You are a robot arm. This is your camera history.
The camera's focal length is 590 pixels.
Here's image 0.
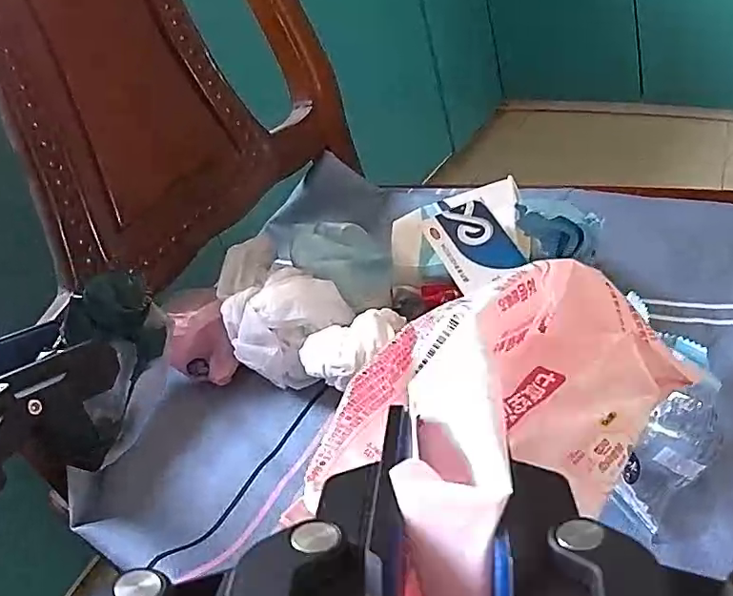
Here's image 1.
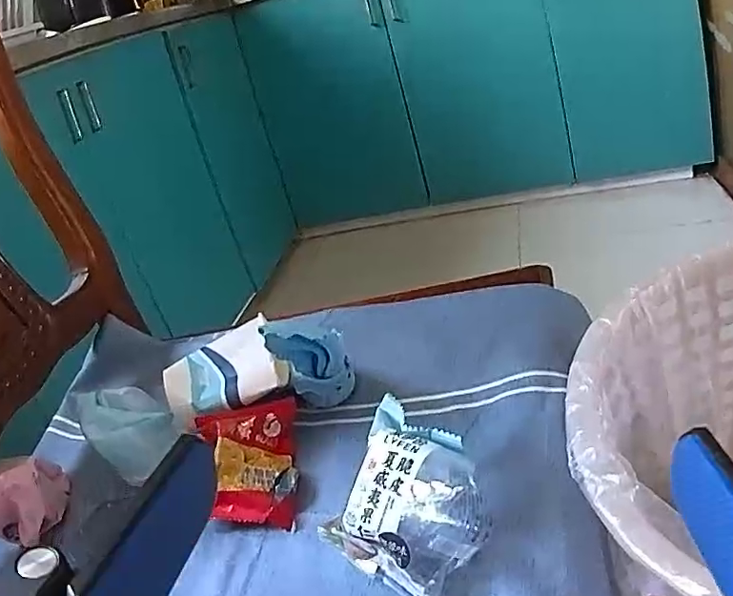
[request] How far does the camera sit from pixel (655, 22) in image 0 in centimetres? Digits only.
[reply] 127.4
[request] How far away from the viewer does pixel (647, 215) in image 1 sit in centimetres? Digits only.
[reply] 138.1
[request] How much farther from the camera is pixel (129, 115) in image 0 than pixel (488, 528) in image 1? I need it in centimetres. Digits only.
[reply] 11.3
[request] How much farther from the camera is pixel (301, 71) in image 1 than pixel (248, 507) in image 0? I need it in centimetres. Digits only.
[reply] 125.6
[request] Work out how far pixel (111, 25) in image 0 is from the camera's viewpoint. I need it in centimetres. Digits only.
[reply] 35.9
